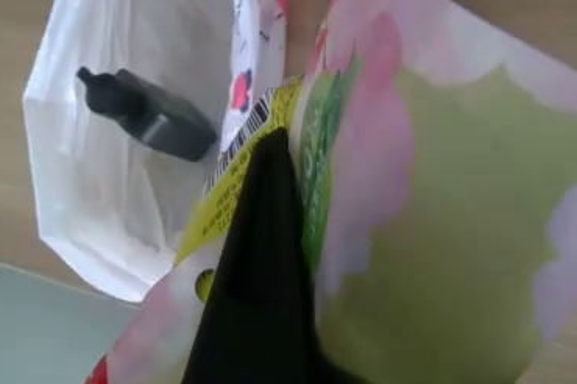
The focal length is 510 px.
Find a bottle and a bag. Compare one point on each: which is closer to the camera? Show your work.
Bottle: at (156, 116), depth ≈ 40.3 cm
Bag: at (169, 2), depth ≈ 47.8 cm
Comparison: 40.3 < 47.8
Closer: bottle
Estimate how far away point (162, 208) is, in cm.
47.1
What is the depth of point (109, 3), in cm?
43.2
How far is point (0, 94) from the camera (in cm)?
56.1
